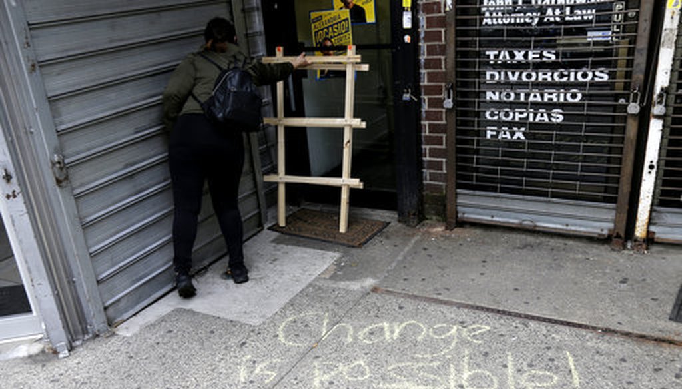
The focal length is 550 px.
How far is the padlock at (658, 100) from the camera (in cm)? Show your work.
Endpoints: (662, 87), (659, 117)
Actual span ≈ 20.5 cm
Apparent span = sqrt((662 - 659)^2 + (117 - 87)^2) = 30 px
Depth = focal length * actual span / apparent span = 550 * 20.5 / 30 = 375.8 cm
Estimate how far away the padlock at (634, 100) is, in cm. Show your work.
Endpoints: (636, 86), (634, 115)
Actual span ≈ 20.3 cm
Apparent span = sqrt((636 - 634)^2 + (115 - 86)^2) = 29 px
Depth = focal length * actual span / apparent span = 550 * 20.3 / 29 = 385.0 cm
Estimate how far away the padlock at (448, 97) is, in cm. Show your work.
Endpoints: (449, 83), (448, 109)
Actual span ≈ 21.3 cm
Apparent span = sqrt((449 - 448)^2 + (109 - 83)^2) = 26 px
Depth = focal length * actual span / apparent span = 550 * 21.3 / 26 = 450.6 cm
